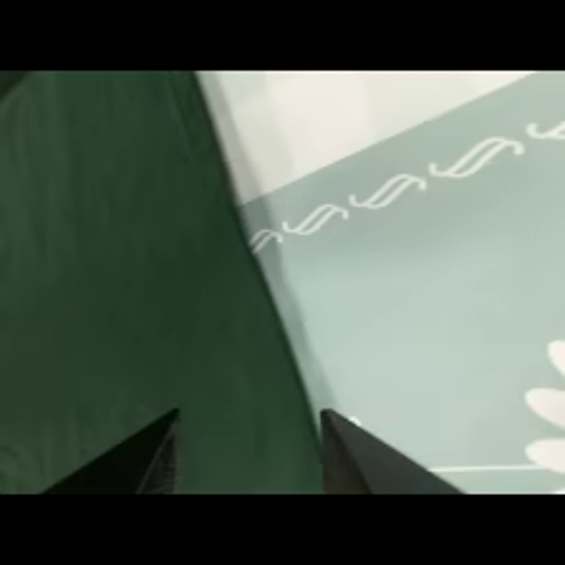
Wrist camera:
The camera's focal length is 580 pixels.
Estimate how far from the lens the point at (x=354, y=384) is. approx. 0.274 meters
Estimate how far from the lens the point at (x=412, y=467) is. approx. 0.146 meters
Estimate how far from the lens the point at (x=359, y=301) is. approx. 0.262 meters
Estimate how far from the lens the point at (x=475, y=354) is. approx. 0.235 meters
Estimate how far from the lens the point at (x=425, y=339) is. approx. 0.247 meters
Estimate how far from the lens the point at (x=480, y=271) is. approx. 0.225 meters
